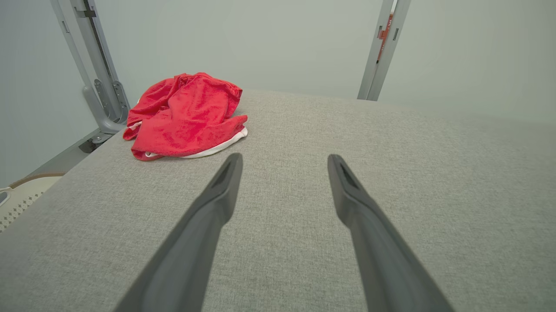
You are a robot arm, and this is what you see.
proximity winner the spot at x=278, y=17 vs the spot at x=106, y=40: the spot at x=278, y=17
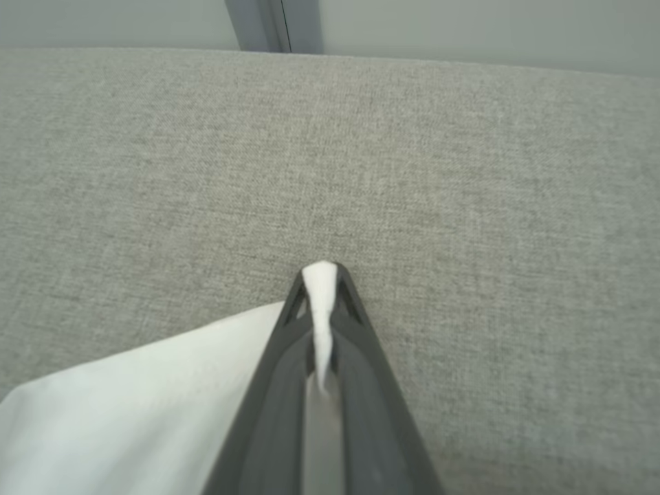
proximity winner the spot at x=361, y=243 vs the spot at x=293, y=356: the spot at x=293, y=356
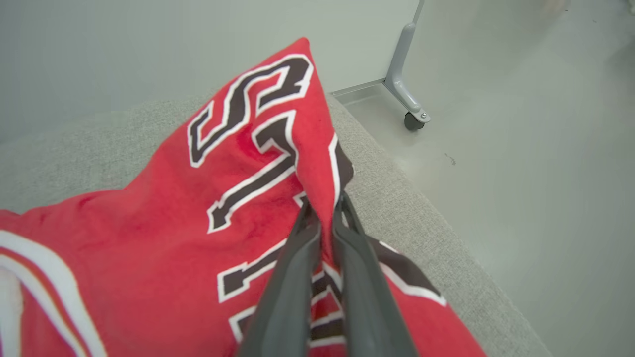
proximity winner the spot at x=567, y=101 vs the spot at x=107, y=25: the spot at x=107, y=25
